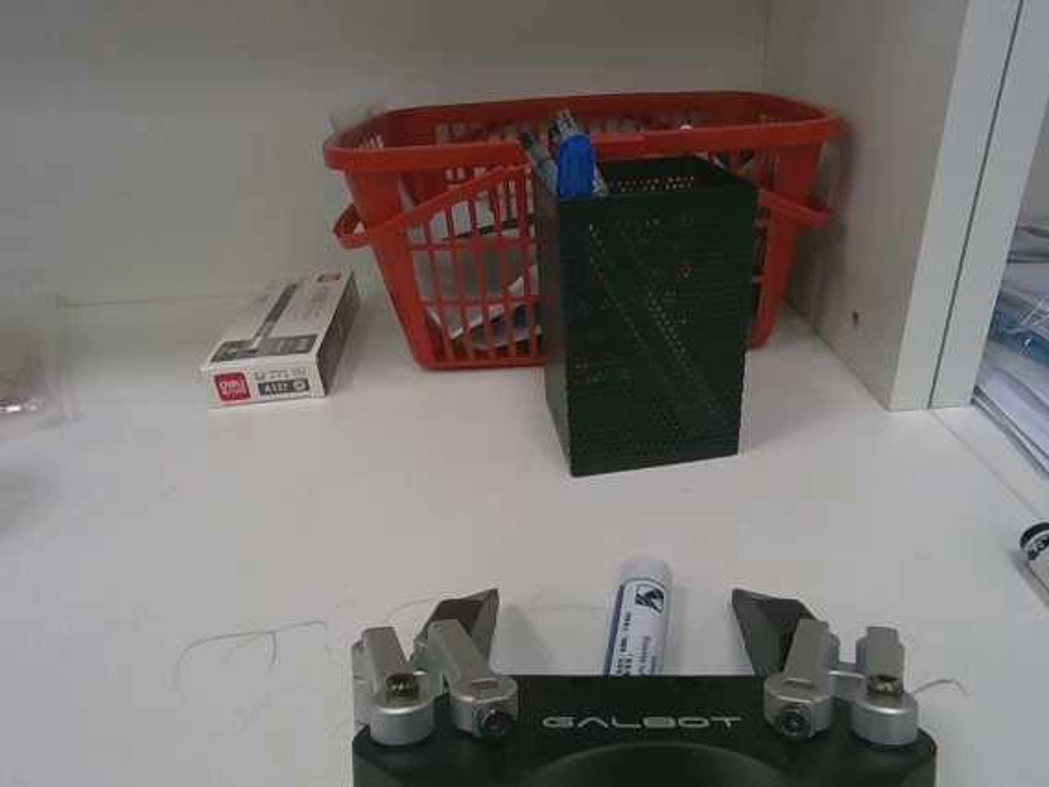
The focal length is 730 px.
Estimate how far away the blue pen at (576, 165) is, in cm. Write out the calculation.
Physical size ≈ 1.9 cm
Endpoints: (576, 137), (576, 198)
Size in pixels = 198 - 137 = 61 px
Distance from the camera = focal length · physical size / size in pixels = 730 · 1.9 / 61 = 22.7 cm
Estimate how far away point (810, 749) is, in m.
0.122
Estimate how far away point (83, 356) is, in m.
0.434
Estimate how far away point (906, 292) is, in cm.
30.5
